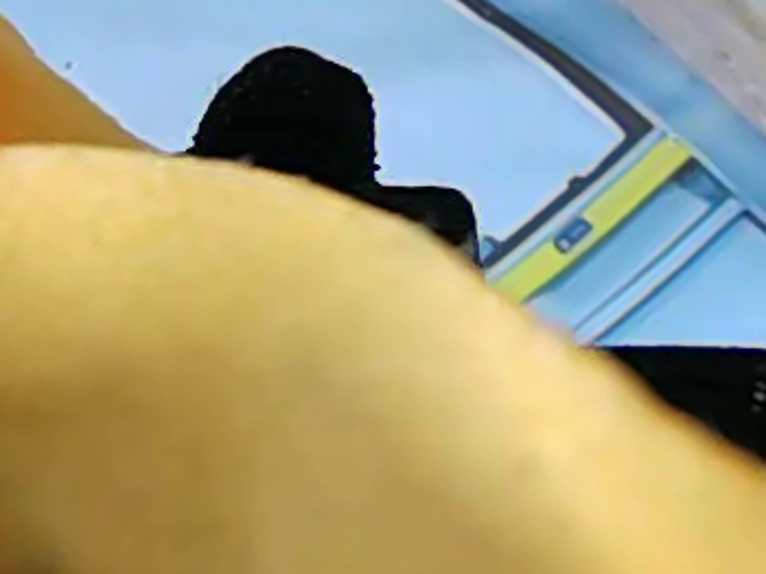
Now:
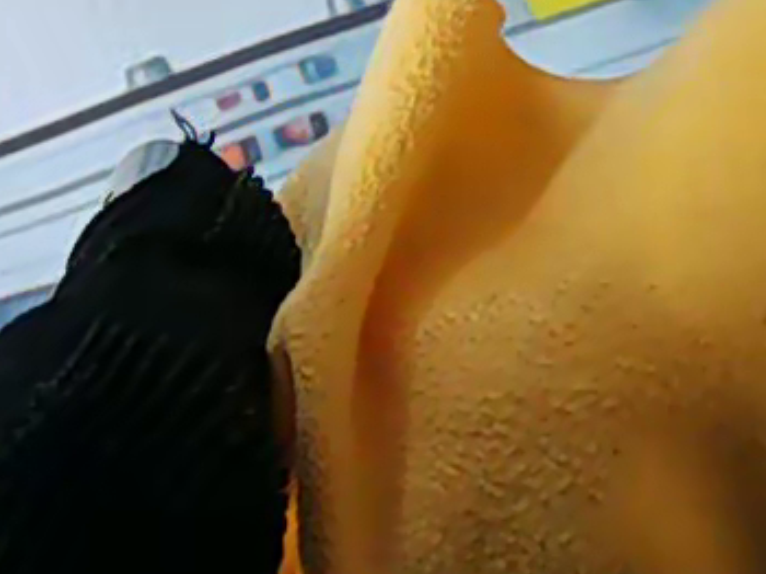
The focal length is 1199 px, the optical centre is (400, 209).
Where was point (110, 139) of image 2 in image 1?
hidden
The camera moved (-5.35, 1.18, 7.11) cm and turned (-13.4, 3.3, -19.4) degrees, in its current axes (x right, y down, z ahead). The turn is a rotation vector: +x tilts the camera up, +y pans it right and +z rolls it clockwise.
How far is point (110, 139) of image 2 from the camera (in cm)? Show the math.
Same point in image 1: hidden, so can't triangulate
Depth by eye ≈ 49.6 cm
